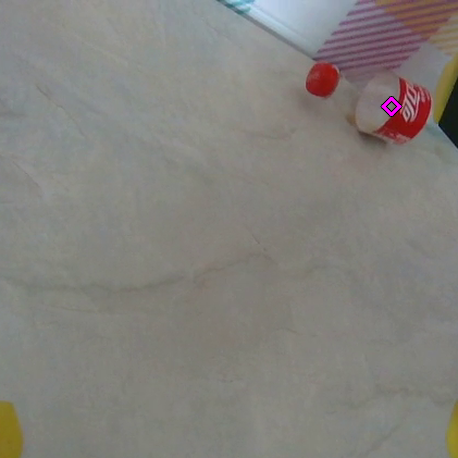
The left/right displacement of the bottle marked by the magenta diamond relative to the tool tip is 6.3 inches right.
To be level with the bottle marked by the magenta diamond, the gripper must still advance 14.8 inches.
